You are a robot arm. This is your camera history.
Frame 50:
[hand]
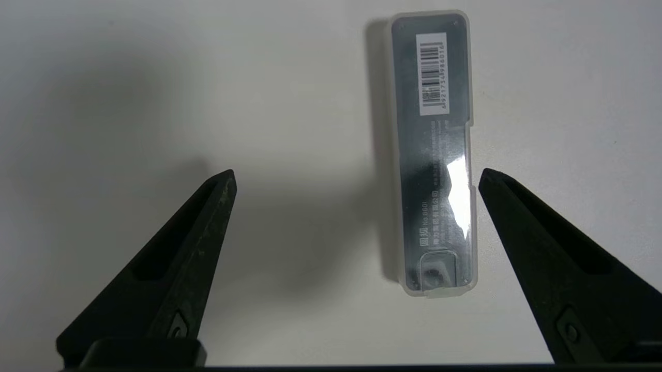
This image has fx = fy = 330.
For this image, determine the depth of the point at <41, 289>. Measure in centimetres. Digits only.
17.5

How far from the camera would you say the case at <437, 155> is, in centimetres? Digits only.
14.7

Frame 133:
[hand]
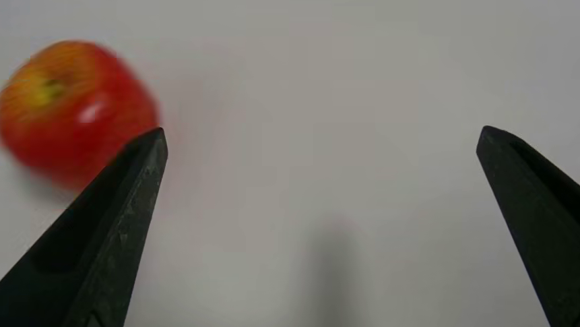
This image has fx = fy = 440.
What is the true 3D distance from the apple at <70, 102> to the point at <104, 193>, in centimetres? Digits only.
15.1

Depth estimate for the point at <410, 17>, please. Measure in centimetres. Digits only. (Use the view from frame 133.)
28.1

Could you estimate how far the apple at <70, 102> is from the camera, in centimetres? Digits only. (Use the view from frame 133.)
22.1

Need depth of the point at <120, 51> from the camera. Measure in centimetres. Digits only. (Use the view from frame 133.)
31.5

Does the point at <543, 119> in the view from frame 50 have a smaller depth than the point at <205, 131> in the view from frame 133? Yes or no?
Yes.

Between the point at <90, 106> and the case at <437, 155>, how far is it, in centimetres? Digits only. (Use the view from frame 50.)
16.9

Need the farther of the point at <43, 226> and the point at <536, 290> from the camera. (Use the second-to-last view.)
point at <43, 226>

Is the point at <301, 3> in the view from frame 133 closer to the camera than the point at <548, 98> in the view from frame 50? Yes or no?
No.

